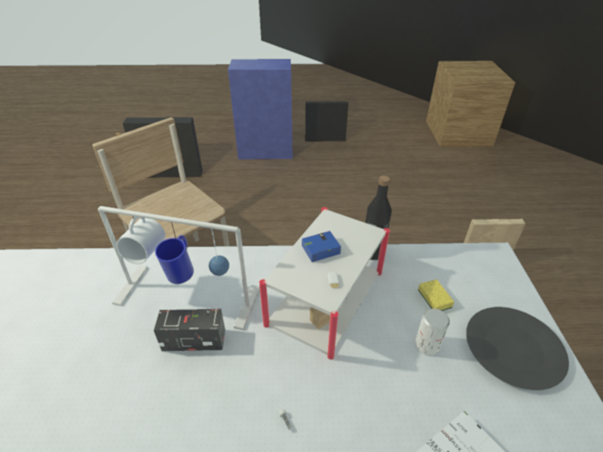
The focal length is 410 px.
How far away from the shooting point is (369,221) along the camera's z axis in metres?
1.28

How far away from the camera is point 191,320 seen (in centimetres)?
107.6

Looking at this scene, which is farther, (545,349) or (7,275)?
(7,275)

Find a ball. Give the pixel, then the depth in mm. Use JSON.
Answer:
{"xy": [218, 265], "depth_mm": 1105}

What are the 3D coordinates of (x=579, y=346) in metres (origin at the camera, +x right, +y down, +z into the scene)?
(1.408, 0.613, 2.098)

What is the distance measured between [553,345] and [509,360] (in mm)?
137

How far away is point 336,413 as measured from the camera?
988mm

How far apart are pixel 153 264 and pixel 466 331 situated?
3.222 ft

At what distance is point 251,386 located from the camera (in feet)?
3.40

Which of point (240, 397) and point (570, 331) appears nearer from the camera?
point (240, 397)

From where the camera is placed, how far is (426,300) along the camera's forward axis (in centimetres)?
124.2

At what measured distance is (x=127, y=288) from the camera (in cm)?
126.7

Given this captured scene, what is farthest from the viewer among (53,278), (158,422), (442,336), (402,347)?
(53,278)

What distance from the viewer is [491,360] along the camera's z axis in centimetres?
108.6

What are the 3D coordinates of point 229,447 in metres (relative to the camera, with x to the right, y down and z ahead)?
(-0.161, 0.498, 0.928)

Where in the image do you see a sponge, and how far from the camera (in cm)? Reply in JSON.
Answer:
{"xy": [436, 295], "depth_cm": 122.4}

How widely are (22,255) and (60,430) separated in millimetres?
692

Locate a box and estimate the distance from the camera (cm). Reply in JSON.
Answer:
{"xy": [321, 246], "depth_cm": 111.5}

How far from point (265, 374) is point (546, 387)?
0.70m

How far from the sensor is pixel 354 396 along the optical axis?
101.9 cm
